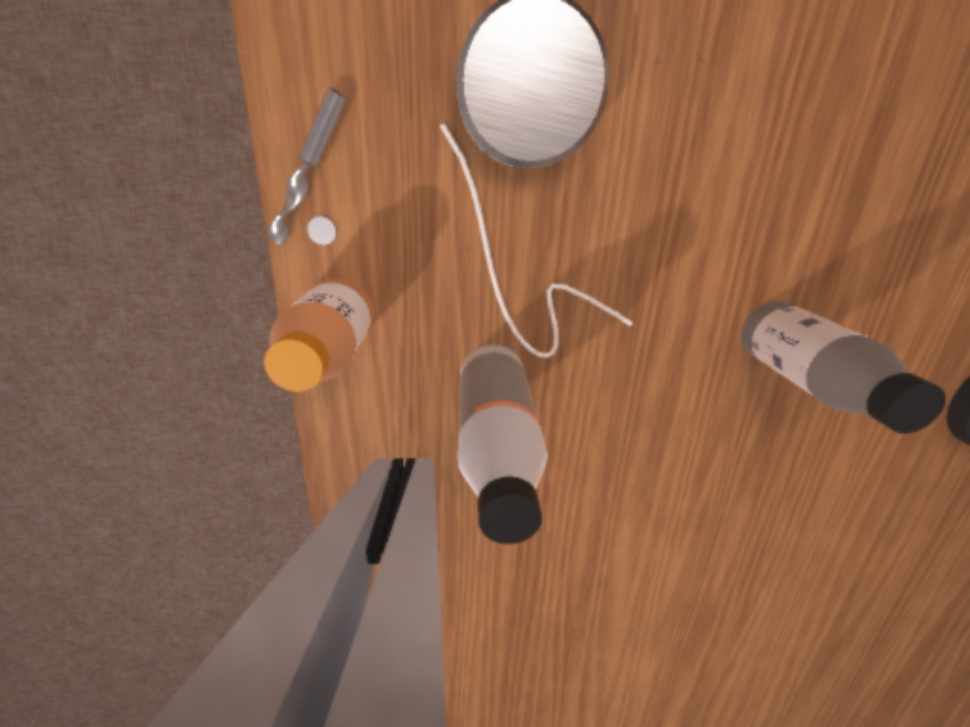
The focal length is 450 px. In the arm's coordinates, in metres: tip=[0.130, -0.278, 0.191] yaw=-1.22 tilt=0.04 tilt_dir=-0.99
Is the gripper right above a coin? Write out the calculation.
Coin: at (323, 230)
Where the gripper would land: (444, 270)
Gap right in the image ≈ -0.081 m
Gap up in the image ≈ 0.027 m
Image right, in the arm's axes = (cos(yaw), sin(yaw)) = (cos(-1.22), sin(-1.22)) = (0.344, -0.939)
Image up, in the arm's axes = (-sin(yaw), cos(yaw)) = (0.939, 0.344)
Move = gap right × image right + gap up × image up = -0.081 × (0.344, -0.939) + 0.027 × (0.939, 0.344) = (-0.003, 0.085) m
Goal = tip + move = (0.130, -0.278) + (-0.003, 0.085) = (0.127, -0.193) m
Length of the move = √((-0.003)² + 0.085²) = 0.085 m
Lined up (within 0.02 m)? 0.085 ≥ 0.02, so no
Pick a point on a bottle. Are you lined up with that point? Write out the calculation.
Bottle: at (319, 334)
Where the gripper would land: (444, 270)
Gap right in the image ≈ -0.066 m
Gap up in the image ≈ -0.016 m
Image right, in the arm's axes = (cos(yaw), sin(yaw)) = (cos(-1.22), sin(-1.22)) = (0.344, -0.939)
Image up, in the arm's axes = (-sin(yaw), cos(yaw)) = (0.939, 0.344)
Move = gap right × image right + gap up × image up = -0.066 × (0.344, -0.939) + (-0.016) × (0.939, 0.344) = (-0.038, 0.056) m
Goal = tip + move = (0.130, -0.278) + (-0.038, 0.056) = (0.092, -0.222) m
Length of the move = √((-0.038)² + 0.056²) = 0.068 m
Lined up (within 0.02 m)? 0.068 ≥ 0.02, so no
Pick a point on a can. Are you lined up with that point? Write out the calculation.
Can: at (533, 80)
Where the gripper would land: (444, 270)
Gap right in the image ≈ 0.053 m
Gap up in the image ≈ 0.112 m
Image right, in the arm's axes = (cos(yaw), sin(yaw)) = (cos(-1.22), sin(-1.22)) = (0.344, -0.939)
Image up, in the arm's axes = (-sin(yaw), cos(yaw)) = (0.939, 0.344)
Move = gap right × image right + gap up × image up = 0.053 × (0.344, -0.939) + 0.112 × (0.939, 0.344) = (0.123, -0.011) m
Goal = tip + move = (0.130, -0.278) + (0.123, -0.011) = (0.253, -0.289) m
Length of the move = √(0.123² + (-0.011)²) = 0.123 m
Lined up (within 0.02 m)? 0.123 ≥ 0.02, so no
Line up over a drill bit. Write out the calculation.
Drill bit: at (309, 159)
Where the gripper would land: (444, 270)
Gap right in the image ≈ -0.081 m
Gap up in the image ≈ 0.071 m
Image right, in the arm's axes = (cos(yaw), sin(yaw)) = (cos(-1.22), sin(-1.22)) = (0.344, -0.939)
Image up, in the arm's axes = (-sin(yaw), cos(yaw)) = (0.939, 0.344)
Move = gap right × image right + gap up × image up = -0.081 × (0.344, -0.939) + 0.071 × (0.939, 0.344) = (0.039, 0.100) m
Goal = tip + move = (0.130, -0.278) + (0.039, 0.100) = (0.169, -0.178) m
Length of the move = √(0.039² + 0.100²) = 0.107 m
Lined up to begin with (within 0.02 m)? 0.107 ≥ 0.02, so no
